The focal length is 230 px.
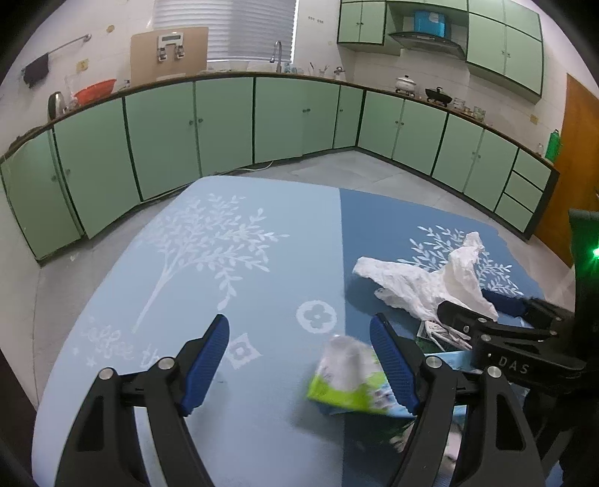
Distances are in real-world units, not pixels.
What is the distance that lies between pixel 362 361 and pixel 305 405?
0.05 meters

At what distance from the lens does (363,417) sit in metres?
0.12

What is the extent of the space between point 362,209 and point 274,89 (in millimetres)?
1524

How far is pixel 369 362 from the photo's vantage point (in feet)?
0.40

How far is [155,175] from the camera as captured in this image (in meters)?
1.13

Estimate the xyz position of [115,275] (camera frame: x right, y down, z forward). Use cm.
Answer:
(-20.0, 2.2, 19.0)

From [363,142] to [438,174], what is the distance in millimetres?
903

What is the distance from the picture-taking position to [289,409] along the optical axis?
125mm

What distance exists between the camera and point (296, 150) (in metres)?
1.80

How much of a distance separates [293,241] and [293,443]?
0.20 m

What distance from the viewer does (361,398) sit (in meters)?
0.11

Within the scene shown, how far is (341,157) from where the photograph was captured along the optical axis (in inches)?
82.52

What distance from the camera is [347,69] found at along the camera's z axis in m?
2.15

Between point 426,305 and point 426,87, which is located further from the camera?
point 426,87

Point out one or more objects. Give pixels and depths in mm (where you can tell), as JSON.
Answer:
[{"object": "brown door", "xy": [573, 150]}, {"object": "tissue", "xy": [431, 284], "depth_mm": 175}, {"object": "table", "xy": [187, 269], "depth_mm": 208}]

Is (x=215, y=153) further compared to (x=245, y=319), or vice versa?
(x=215, y=153)

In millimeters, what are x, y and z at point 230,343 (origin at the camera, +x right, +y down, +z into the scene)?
(-52, 66, 157)

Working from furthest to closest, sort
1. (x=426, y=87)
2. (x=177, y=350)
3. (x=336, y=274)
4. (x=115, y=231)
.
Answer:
(x=426, y=87) > (x=115, y=231) > (x=336, y=274) > (x=177, y=350)
